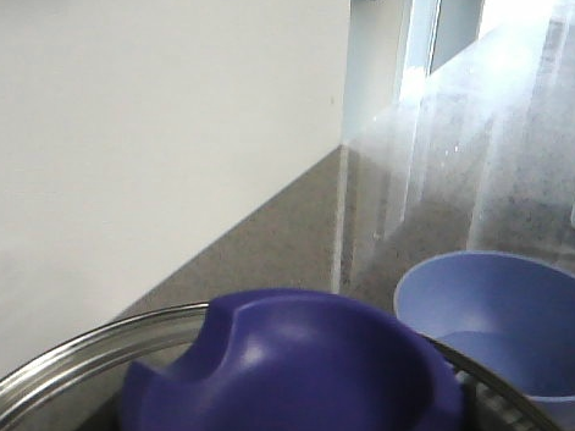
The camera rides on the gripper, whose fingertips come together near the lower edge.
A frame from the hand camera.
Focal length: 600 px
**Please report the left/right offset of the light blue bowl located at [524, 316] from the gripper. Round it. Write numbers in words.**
right: seventeen centimetres

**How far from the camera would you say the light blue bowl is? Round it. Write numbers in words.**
forty-five centimetres

